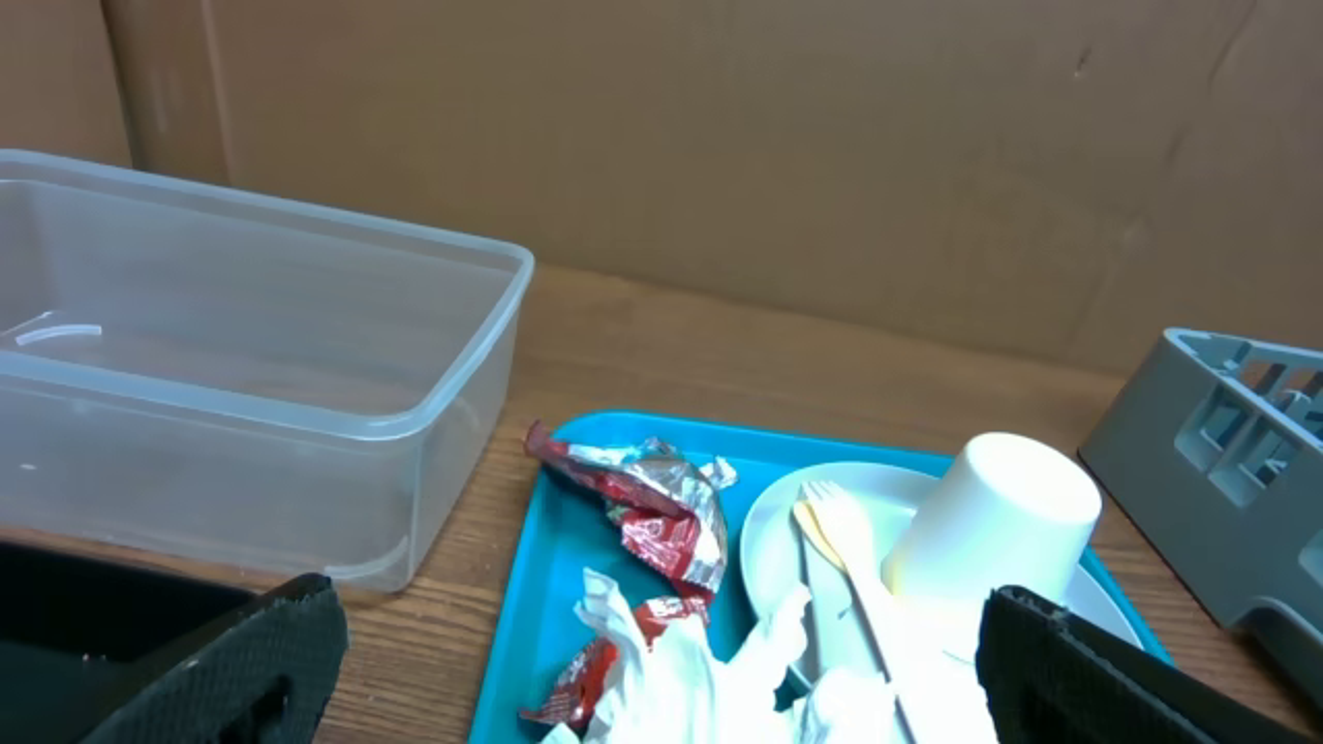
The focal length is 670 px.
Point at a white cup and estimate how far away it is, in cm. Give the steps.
Position in the image: (1003, 523)
Opposite edges: (933, 629), (1064, 456)
Span in the image = √((1064 − 933)² + (629 − 456)²) = 217 px
True span ≈ 9.6 cm
Depth = focal length × true span ÷ span in the image = 670 × 9.6 ÷ 217 = 29.6 cm
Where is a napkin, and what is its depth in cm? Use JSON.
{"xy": [677, 695], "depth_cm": 20.7}
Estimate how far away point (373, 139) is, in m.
0.576
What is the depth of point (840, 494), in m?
0.352
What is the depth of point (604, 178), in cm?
57.7
